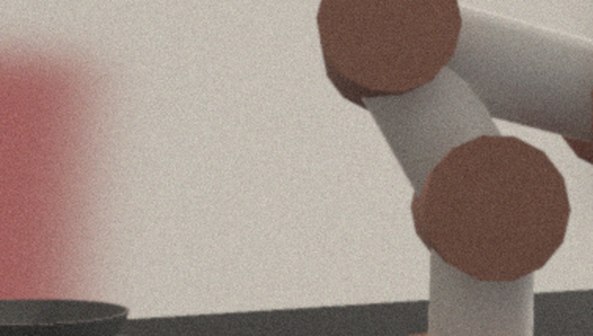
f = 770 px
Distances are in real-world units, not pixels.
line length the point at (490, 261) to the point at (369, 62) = 15.6 cm.
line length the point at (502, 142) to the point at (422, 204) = 6.9 cm.
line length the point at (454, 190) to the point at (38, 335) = 30.8 cm.
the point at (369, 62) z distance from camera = 51.9 cm.
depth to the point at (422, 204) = 51.6 cm.
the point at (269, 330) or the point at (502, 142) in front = The point at (502, 142).
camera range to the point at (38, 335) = 56.6 cm.
